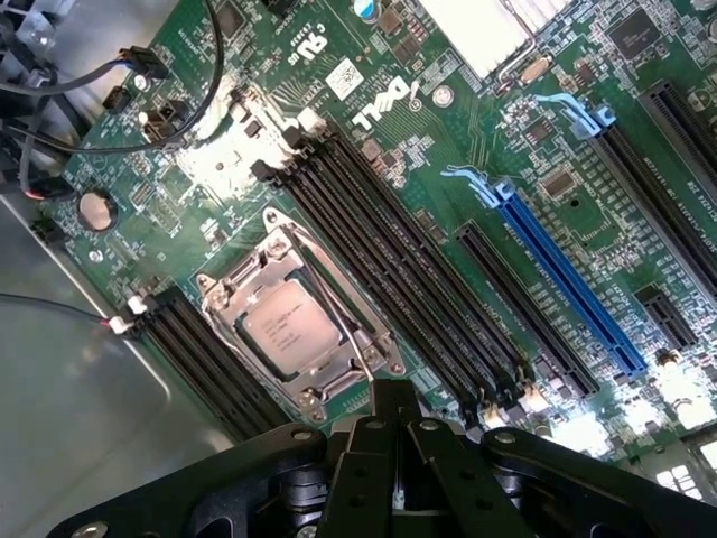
From where this photo was taken, how far away is the green motherboard near <559, 145>? In cm, please.
17.0 cm.

how far away is the cpu near <294, 326> from the camera in this shot
In cm, please.
21.9 cm.

The spot at pixel <520, 151> — depth? In cm, please.
17.5 cm.

Give the 3D distance separating the spot at pixel <328, 248> and the green motherboard near <559, 145>. In cm, please.
10.7 cm.

The spot at pixel <315, 369> is it farther from camera than the spot at pixel <413, 72>? Reply YES or NO.
YES.

What's the distance from my viewpoint to the spot at pixel <392, 85>? In cm, please.
18.0 cm.

How much distance separates the camera from the spot at pixel <328, 248>? In cm, please.
21.0 cm.

